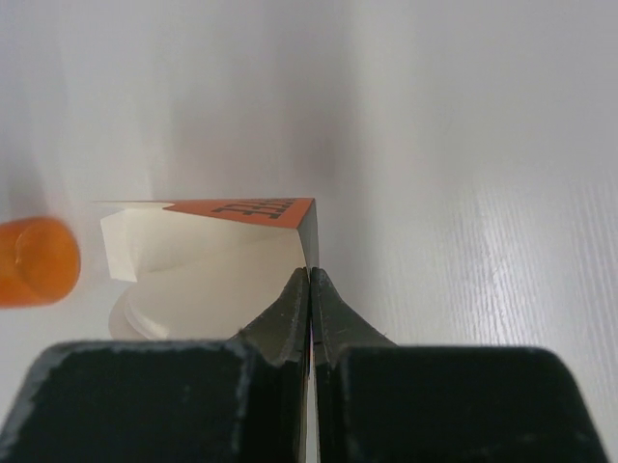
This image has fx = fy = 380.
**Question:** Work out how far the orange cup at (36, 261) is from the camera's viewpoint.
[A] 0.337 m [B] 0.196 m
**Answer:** A

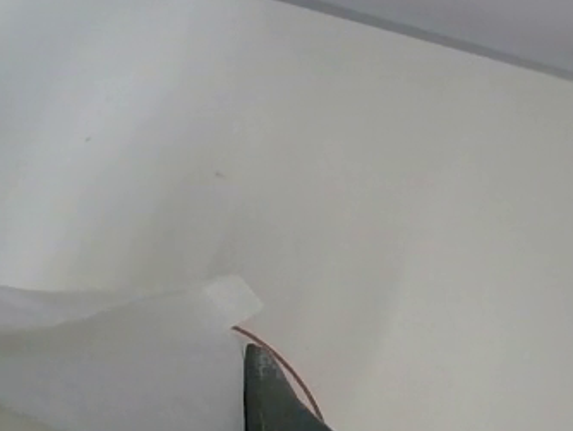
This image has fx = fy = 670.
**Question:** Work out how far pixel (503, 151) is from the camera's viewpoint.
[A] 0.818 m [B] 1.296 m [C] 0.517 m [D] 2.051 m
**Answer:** C

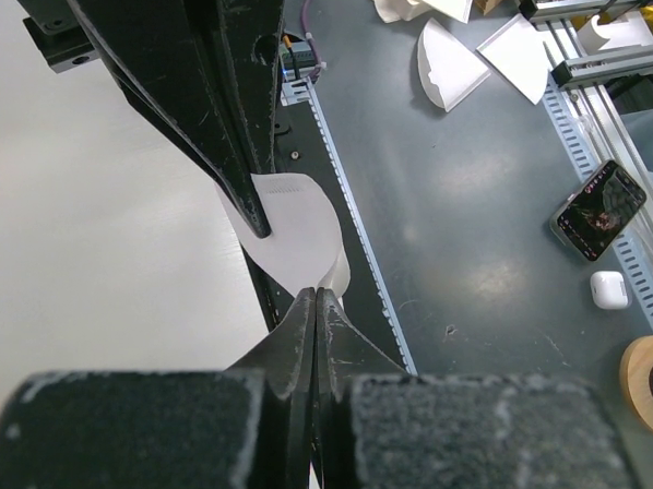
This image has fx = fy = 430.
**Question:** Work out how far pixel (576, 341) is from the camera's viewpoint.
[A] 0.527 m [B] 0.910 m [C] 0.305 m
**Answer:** A

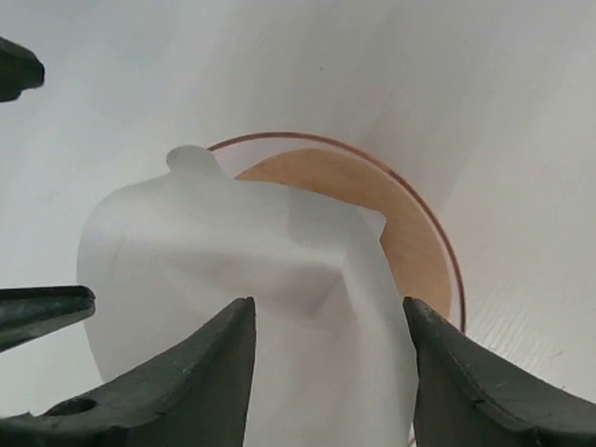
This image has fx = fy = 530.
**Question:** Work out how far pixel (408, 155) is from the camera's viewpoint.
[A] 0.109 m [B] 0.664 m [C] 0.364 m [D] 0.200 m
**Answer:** C

